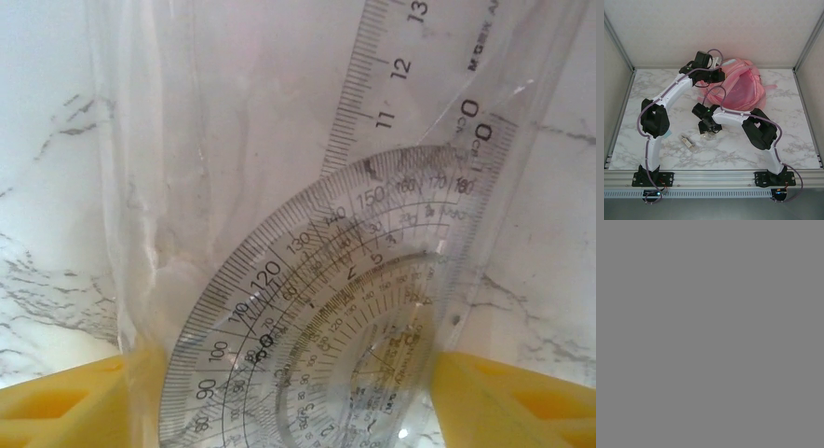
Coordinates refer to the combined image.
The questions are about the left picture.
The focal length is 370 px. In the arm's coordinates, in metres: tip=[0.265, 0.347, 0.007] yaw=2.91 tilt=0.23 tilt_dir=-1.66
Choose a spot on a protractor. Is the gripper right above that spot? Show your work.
Protractor: pixel (307, 309)
Going straight down, the gripper lands at: (299, 366)
Gap right in the picture ≈ 0.002 m
Gap up in the picture ≈ 0.021 m
Picture right, in the arm's axes = (cos(yaw), sin(yaw)) = (cos(2.91), sin(2.91)) = (-0.973, 0.230)
Picture up, in the arm's axes = (-sin(yaw), cos(yaw)) = (-0.230, -0.973)
Move = gap right × picture right + gap up × picture up = 0.002 × (-0.973, 0.230) + 0.021 × (-0.230, -0.973) = (-0.007, -0.020) m
Goal = tip + move = (0.265, 0.347) + (-0.007, -0.020) = (0.258, 0.327) m
Length of the move = √((-0.007)² + (-0.020)²) = 0.021 m
Lined up (within 0.02 m)? 0.021 ≥ 0.02, so no
